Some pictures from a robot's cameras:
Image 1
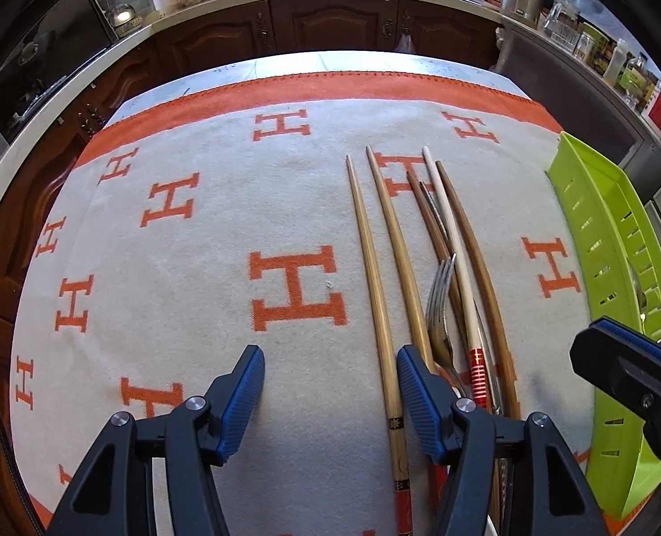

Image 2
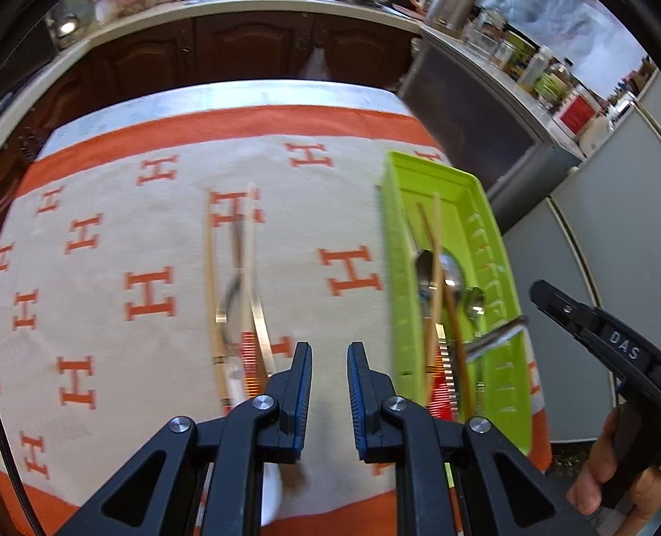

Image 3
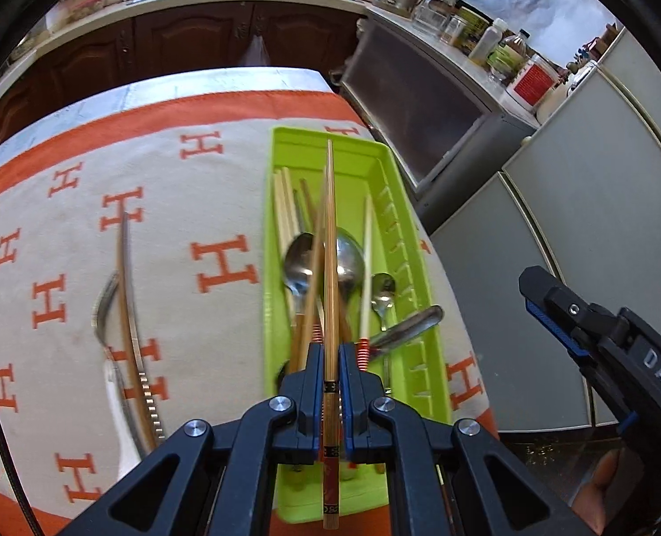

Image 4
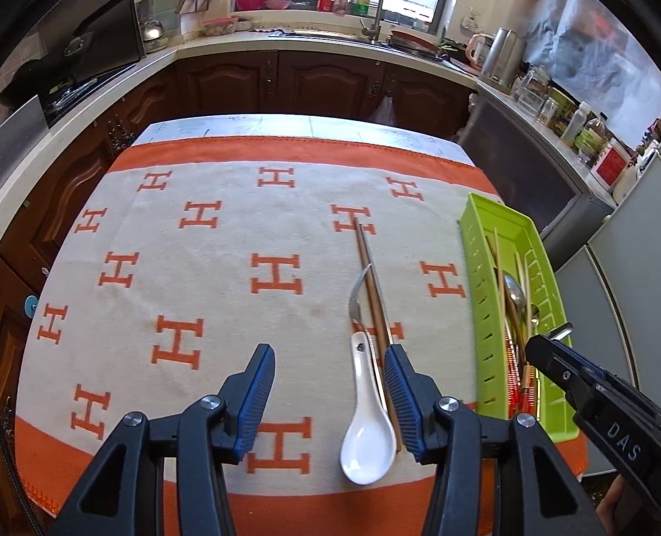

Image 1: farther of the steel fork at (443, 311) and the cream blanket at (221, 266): the cream blanket
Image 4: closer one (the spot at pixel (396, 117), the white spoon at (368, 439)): the white spoon at (368, 439)
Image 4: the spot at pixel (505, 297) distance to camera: 251 millimeters
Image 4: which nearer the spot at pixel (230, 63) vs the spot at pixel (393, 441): the spot at pixel (393, 441)
